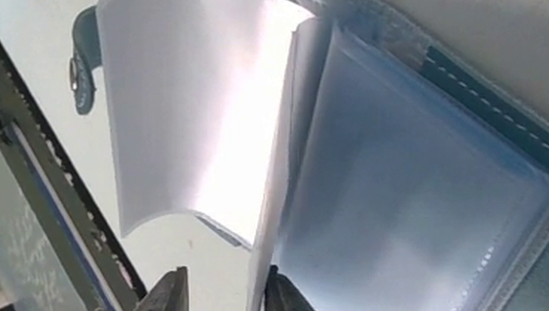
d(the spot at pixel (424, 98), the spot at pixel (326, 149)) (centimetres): 3
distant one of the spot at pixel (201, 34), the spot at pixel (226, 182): spot at pixel (226, 182)
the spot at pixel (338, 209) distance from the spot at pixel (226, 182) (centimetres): 4
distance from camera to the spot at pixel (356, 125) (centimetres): 15
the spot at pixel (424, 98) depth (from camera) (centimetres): 13
